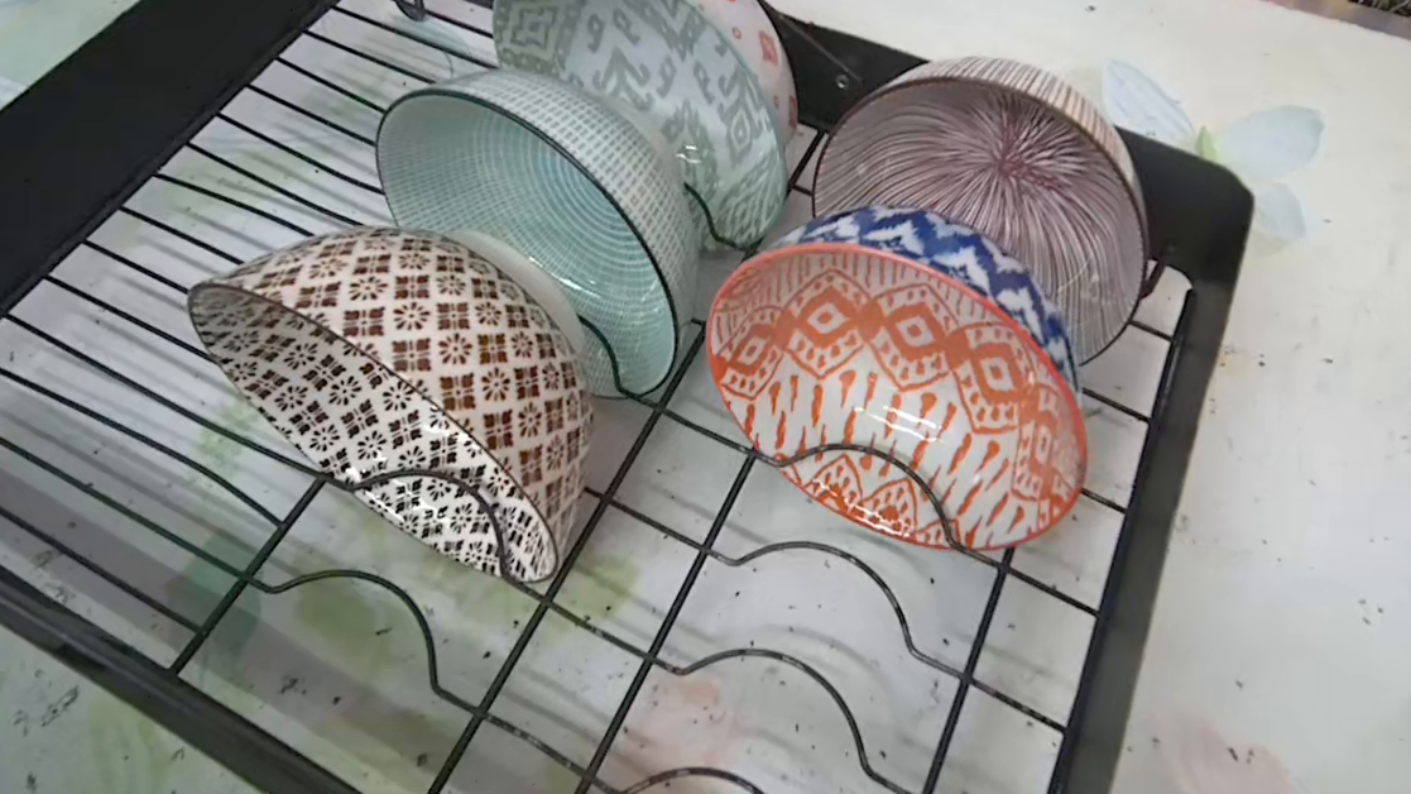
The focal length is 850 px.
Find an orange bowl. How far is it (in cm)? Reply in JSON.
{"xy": [897, 395], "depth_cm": 30.1}
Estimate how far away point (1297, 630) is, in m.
0.288
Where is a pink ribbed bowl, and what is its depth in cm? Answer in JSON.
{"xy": [985, 173], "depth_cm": 31.8}
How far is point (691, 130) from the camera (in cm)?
28.7
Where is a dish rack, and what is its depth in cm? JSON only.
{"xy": [18, 133], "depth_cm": 29.5}
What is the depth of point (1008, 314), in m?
0.205
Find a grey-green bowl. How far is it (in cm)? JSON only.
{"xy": [644, 70], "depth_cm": 28.0}
